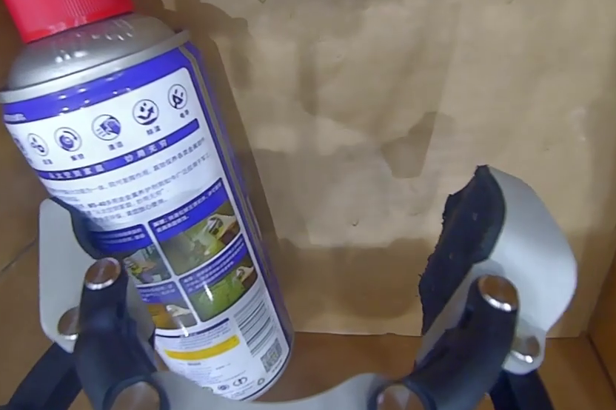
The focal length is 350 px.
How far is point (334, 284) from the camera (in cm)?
19.2
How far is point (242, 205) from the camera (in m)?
0.13
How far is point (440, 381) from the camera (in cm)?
6.1
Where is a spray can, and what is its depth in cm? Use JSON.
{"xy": [107, 104], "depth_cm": 8.9}
